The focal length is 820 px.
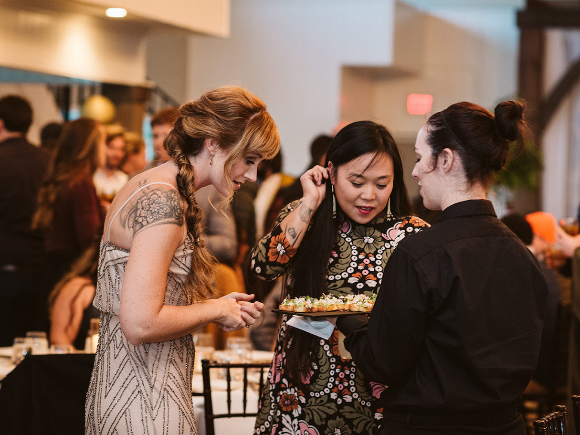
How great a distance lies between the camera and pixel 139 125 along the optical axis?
689 centimetres

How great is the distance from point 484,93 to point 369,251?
28.4ft

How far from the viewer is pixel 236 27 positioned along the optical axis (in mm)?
10332

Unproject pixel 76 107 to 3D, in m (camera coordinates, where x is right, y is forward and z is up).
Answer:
(-2.09, 8.02, 1.08)

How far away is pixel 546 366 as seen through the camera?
450 cm

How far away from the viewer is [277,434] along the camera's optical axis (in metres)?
2.32

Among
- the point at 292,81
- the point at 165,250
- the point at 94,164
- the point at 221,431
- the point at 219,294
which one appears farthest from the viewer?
the point at 292,81

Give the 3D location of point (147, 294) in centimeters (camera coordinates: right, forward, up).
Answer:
(-31, 180, -17)

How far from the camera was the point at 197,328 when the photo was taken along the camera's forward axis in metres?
1.95

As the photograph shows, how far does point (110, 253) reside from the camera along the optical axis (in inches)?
75.9

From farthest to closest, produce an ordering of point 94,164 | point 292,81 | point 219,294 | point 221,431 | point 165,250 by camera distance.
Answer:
point 292,81
point 94,164
point 221,431
point 219,294
point 165,250

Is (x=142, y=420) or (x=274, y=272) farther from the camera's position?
(x=274, y=272)

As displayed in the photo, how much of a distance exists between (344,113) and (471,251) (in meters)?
8.52

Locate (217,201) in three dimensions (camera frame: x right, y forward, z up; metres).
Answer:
(-0.40, 4.49, 0.09)

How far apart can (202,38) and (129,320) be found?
9166mm

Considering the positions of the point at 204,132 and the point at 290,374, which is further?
the point at 290,374

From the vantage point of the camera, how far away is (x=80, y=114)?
22.7 ft

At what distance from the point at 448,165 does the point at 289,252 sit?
0.69m

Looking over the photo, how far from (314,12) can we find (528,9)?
8.71 feet

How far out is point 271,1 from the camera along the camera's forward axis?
33.6 ft

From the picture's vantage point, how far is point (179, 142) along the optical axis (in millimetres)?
1983

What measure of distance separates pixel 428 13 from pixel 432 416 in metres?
9.61

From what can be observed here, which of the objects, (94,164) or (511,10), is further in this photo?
(511,10)
